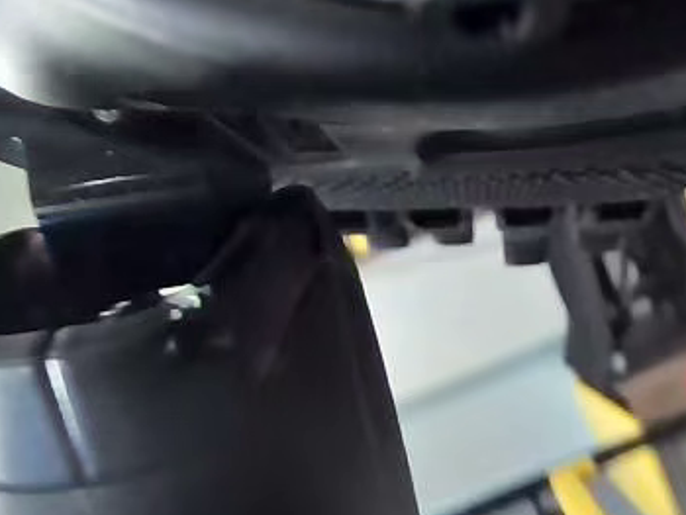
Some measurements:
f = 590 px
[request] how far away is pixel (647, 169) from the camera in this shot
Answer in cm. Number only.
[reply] 8.1
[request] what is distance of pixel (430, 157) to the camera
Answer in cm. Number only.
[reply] 8.1
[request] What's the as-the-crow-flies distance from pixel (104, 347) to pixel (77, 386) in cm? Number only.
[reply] 0.4
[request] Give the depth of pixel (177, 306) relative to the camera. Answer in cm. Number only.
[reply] 5.5
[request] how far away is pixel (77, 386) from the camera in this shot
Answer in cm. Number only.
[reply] 5.3
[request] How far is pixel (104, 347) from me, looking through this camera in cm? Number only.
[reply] 5.3
